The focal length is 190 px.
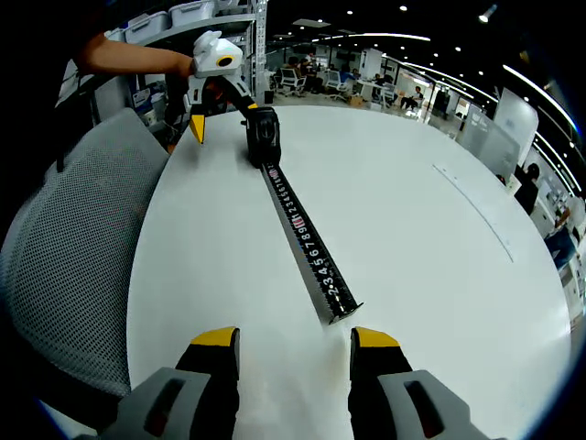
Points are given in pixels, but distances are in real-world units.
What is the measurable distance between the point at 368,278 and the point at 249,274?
0.111 m

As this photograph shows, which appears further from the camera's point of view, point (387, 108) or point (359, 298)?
point (387, 108)

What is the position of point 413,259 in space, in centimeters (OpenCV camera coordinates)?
(13.2, 2.9, 18.6)

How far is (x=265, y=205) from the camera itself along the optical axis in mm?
226

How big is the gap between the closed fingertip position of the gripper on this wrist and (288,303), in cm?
3.0

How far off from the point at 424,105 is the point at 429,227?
564.0 centimetres

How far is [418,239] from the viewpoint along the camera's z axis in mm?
205

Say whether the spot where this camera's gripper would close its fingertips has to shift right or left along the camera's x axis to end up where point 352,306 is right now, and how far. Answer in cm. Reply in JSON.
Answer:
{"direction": "right", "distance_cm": 3.9}

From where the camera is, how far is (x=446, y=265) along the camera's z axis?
0.182 meters

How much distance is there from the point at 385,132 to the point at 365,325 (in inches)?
20.71

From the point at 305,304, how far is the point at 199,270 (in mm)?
103

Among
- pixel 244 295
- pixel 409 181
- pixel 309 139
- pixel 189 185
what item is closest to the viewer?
pixel 244 295

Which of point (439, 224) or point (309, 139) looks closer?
point (439, 224)

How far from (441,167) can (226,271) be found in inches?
20.15

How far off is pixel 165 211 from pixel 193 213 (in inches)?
1.91

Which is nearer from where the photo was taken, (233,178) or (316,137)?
(233,178)

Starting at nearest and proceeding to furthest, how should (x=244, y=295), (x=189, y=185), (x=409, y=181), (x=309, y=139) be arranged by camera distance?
(x=244, y=295) → (x=189, y=185) → (x=409, y=181) → (x=309, y=139)

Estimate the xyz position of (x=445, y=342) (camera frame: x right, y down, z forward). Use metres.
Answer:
(0.148, 0.107, 0.125)

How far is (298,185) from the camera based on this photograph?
9.99 inches

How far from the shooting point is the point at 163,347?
11.5cm

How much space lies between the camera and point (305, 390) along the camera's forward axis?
10.8cm

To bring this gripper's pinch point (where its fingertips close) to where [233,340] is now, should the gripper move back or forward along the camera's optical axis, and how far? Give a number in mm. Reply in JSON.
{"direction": "back", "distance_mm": 37}

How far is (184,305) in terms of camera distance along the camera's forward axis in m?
0.143

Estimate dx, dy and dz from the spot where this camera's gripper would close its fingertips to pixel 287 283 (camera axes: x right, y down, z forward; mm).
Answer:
(-10, -18, 40)

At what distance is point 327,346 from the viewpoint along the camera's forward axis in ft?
0.430

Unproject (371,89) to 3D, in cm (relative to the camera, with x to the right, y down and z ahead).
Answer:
(187.5, -355.9, 352.9)

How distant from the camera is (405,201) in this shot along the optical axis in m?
0.252
